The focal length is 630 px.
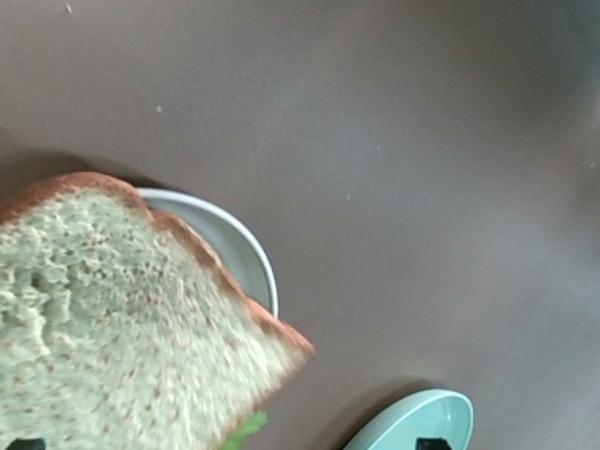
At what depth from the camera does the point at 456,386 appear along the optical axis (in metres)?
0.597

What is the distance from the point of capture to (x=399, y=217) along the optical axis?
0.411 metres

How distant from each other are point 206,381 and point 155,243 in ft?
0.208

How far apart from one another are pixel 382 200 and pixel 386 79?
0.260ft

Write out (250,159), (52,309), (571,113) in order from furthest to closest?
1. (571,113)
2. (250,159)
3. (52,309)

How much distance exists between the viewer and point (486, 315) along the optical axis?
569 millimetres

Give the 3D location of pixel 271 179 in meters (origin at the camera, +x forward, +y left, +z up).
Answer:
(0.320, 0.015, 0.024)

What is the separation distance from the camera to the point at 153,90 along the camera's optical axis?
10.02 inches

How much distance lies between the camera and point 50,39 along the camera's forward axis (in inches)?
8.60

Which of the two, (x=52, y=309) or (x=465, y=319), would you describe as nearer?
(x=52, y=309)

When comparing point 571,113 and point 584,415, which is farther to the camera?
point 584,415

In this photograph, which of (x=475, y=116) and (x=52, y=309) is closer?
(x=52, y=309)

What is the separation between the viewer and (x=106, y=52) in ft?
0.769

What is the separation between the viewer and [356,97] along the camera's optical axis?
33.4cm

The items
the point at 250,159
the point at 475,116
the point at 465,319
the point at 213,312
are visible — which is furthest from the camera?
the point at 465,319

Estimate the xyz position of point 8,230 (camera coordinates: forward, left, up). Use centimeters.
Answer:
(20.4, 9.8, -0.2)

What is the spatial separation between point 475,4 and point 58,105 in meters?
0.248

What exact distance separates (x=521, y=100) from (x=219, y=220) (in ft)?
0.869

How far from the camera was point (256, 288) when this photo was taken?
31.9cm

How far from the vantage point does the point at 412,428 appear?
550 mm

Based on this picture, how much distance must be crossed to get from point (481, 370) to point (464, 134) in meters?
0.298

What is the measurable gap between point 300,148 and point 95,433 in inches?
6.60

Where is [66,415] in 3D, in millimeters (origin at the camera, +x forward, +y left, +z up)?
(226, 86, -70)
